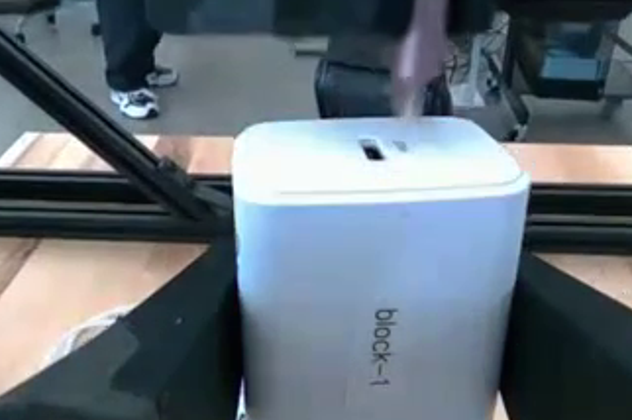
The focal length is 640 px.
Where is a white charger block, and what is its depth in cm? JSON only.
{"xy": [379, 201], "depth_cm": 8.0}
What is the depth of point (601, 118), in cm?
227.1
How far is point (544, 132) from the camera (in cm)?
217.7
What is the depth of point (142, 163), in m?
0.461
